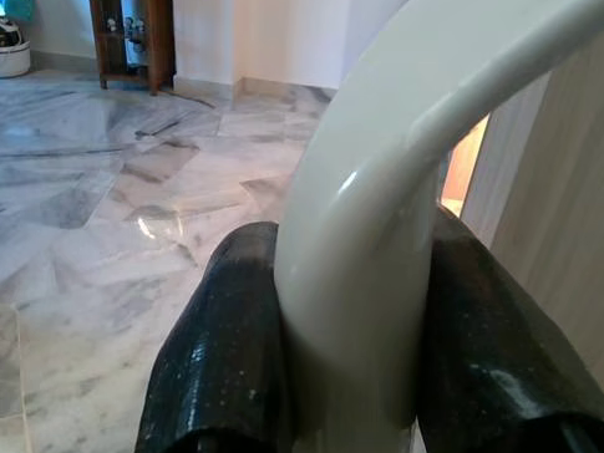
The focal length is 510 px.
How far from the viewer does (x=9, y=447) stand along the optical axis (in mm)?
866

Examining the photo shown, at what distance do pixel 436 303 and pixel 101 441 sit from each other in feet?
3.241

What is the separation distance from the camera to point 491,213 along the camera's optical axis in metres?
0.868

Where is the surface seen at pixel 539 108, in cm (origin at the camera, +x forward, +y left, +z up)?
(68.4, -31.2, 15.5)

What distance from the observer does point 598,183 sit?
686 millimetres

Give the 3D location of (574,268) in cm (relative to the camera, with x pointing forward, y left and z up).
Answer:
(74.4, -39.2, -6.0)

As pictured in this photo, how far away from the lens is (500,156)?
2.974ft

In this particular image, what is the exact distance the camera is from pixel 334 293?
60 millimetres

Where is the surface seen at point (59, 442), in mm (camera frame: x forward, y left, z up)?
(883, 442, -392)

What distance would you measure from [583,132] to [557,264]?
195 mm

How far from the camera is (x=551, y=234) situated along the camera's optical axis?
28.87 inches

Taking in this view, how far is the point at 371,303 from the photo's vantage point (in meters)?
0.061

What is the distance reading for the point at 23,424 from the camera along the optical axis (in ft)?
2.965

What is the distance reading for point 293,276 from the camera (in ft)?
0.209
